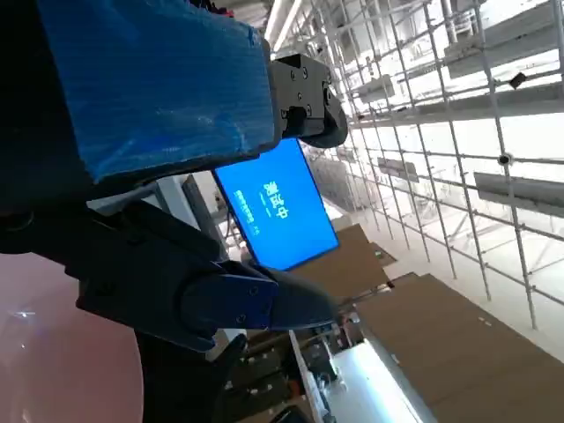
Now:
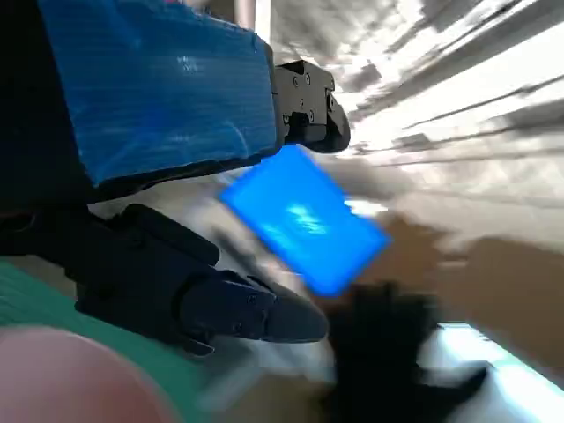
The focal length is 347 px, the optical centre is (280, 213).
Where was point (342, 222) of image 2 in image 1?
[306, 213]
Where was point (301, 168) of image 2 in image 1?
[289, 150]
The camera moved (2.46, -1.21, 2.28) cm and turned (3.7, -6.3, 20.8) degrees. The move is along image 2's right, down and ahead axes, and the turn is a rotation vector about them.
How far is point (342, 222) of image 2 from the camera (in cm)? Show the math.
In image 1: (306, 213)
Lens distortion: small
Without the rotation = (306, 213) rotated by (-3.7, 6.3, -20.8) degrees = (346, 219)
Shift in x = 346 - 342 = 4 px, too small to triangulate
Depth by eye ≈ 139.5 cm
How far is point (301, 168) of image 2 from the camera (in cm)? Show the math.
In image 1: (289, 150)
Lens distortion: small
Without the rotation = (289, 150) rotated by (-3.7, 6.3, -20.8) degrees = (307, 166)
Shift in x = 307 - 301 = 6 px, too small to triangulate
Depth by eye ≈ 133.8 cm
